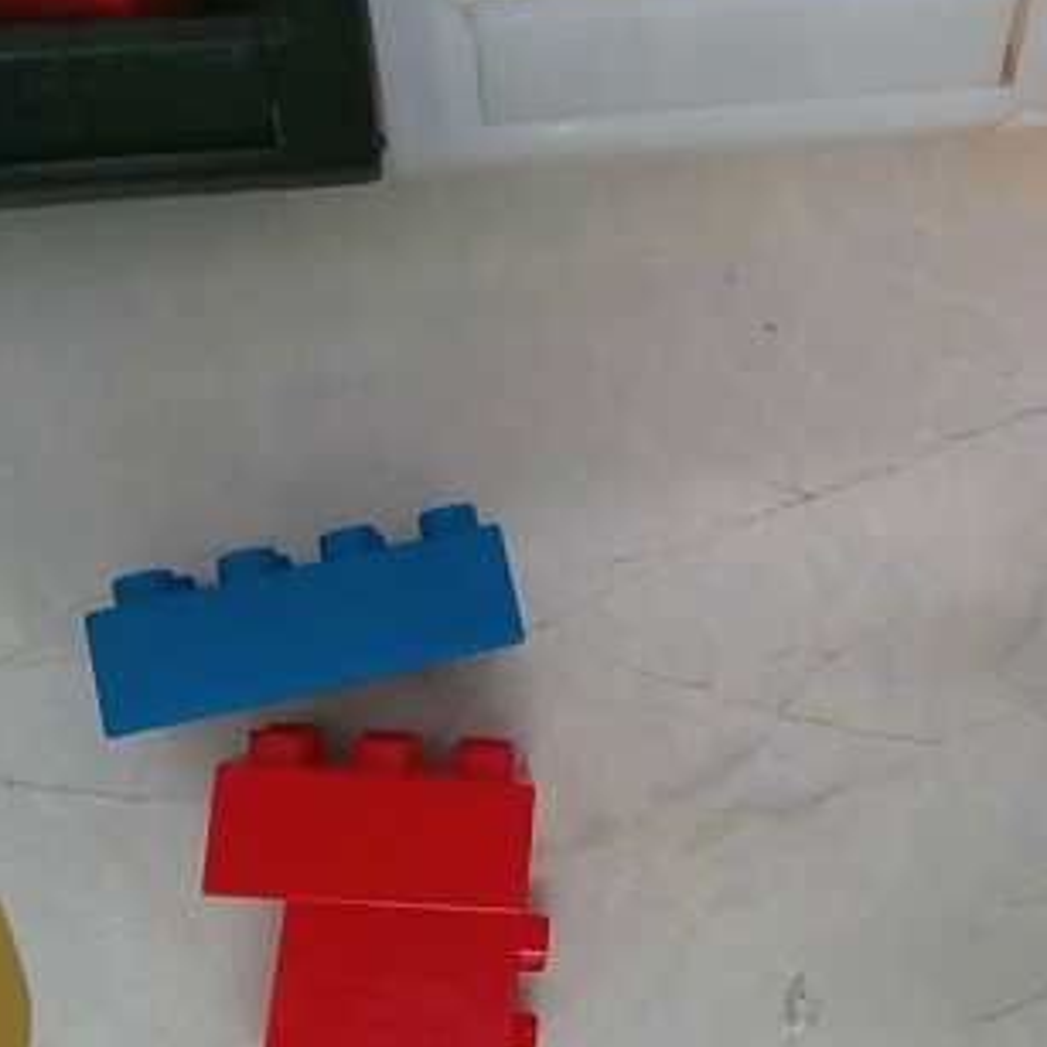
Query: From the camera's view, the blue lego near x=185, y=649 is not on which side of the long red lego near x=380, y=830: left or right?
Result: Right
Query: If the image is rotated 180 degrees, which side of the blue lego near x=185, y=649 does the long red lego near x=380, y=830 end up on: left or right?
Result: Left
